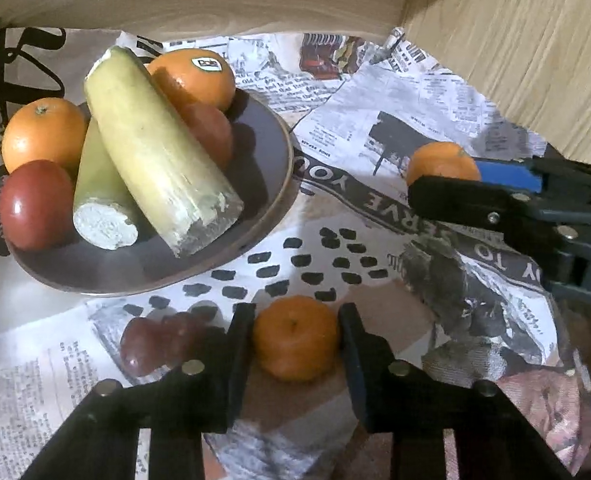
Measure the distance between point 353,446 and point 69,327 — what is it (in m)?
0.140

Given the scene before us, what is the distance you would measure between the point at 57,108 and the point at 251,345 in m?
0.175

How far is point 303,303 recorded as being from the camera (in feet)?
0.361

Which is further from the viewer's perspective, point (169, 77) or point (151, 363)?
point (169, 77)

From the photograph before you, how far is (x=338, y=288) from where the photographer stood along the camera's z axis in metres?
0.144

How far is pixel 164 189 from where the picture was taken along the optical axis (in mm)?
104

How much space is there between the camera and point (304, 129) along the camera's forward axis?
0.714ft

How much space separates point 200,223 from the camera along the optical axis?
10.8 cm

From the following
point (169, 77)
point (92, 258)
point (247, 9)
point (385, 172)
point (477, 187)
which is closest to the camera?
point (477, 187)

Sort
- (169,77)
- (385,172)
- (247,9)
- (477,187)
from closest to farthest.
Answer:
(477,187), (169,77), (385,172), (247,9)

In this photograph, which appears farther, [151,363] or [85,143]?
[85,143]

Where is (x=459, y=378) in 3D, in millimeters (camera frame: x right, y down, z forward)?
(80, 68, 117)

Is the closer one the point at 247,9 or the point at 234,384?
the point at 234,384

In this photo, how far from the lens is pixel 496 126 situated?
26.6cm

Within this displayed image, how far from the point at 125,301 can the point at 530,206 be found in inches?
6.65

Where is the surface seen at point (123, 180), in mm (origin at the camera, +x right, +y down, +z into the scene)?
(-76, -26, 113)

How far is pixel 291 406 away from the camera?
107mm

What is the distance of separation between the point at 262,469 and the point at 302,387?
1.54 inches

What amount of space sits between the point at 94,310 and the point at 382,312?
0.465 feet

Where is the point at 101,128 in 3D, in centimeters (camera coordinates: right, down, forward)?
(-8.9, -5.1, 10.8)

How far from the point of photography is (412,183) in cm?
11.5

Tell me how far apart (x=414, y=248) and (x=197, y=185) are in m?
0.128

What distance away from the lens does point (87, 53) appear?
173 millimetres
